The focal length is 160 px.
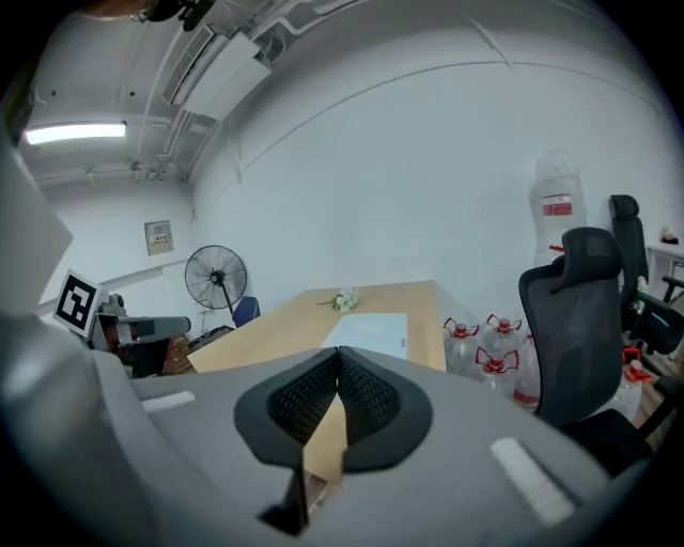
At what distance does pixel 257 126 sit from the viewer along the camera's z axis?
1.255 metres

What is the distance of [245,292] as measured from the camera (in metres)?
1.874

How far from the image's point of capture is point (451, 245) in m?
0.803

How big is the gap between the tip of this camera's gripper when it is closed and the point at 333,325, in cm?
58.3

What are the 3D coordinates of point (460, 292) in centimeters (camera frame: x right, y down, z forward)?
(71.1, 13.6, 82.5)

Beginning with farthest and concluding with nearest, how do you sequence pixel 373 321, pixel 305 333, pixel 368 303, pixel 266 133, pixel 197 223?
1. pixel 197 223
2. pixel 266 133
3. pixel 368 303
4. pixel 305 333
5. pixel 373 321

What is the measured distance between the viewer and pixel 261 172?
52.55 inches

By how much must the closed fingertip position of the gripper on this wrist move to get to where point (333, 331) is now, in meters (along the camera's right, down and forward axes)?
(-0.012, 0.151, 0.400)

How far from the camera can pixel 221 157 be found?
1624mm

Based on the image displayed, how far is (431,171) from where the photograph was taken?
759mm

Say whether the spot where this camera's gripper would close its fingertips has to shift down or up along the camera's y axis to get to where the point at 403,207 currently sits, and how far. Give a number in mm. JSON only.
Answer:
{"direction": "up", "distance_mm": 414}

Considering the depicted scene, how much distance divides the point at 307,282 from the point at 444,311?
1.036 m

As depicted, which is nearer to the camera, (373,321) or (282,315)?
(373,321)

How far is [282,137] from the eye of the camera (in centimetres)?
114.5

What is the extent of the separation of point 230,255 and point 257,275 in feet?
1.488

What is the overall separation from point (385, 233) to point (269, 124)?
1.529 metres

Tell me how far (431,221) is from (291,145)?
122.7 cm

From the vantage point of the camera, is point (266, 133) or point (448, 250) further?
point (266, 133)

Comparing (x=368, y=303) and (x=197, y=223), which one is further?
(x=197, y=223)

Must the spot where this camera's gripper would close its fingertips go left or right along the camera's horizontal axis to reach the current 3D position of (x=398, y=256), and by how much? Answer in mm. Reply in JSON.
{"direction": "right", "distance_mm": 366}

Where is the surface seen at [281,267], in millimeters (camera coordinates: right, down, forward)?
(-537, -15, 1451)

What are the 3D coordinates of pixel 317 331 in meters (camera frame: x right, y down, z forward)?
(-0.089, 0.257, 0.638)

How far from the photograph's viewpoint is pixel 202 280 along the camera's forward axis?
1579 mm

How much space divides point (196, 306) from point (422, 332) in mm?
3430

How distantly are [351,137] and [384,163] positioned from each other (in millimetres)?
315

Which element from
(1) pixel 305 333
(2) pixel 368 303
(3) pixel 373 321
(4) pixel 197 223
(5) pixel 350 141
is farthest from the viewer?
(4) pixel 197 223

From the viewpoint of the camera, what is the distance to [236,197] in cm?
158.4
